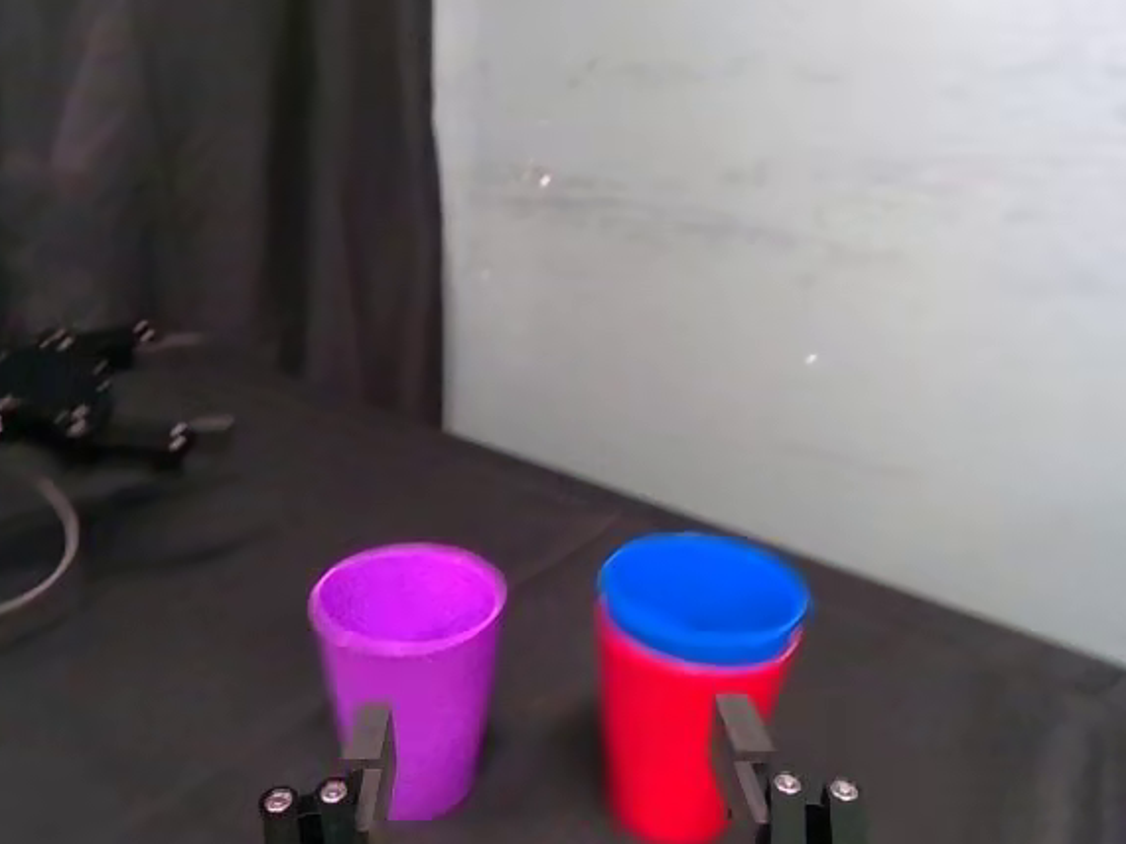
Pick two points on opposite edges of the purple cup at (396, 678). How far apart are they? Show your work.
Real size ~ 5.6 cm
Opposite edges: (324, 667), (489, 694)
Size in the image = sqrt((489 - 324)**2 + (694 - 667)**2) = 167 px
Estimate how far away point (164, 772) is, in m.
0.29
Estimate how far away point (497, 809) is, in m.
0.28
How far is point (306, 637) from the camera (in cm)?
37.3
